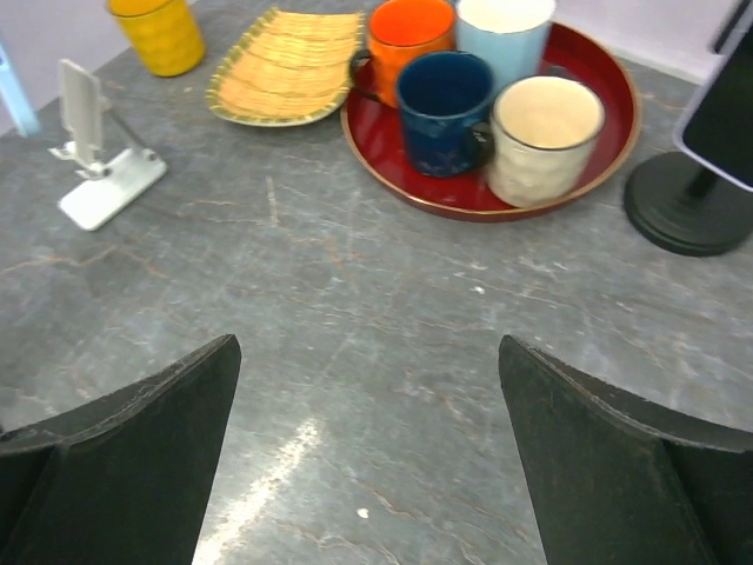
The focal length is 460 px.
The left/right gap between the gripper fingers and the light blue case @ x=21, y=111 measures 21.5cm to the left.
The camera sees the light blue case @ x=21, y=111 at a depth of 28.2cm.
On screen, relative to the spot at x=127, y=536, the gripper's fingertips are higher.
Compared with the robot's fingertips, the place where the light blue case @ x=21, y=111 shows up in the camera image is higher.
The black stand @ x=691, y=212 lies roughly 38.7cm from the fingertips.
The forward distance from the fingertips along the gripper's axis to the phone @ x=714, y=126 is 20.0cm.
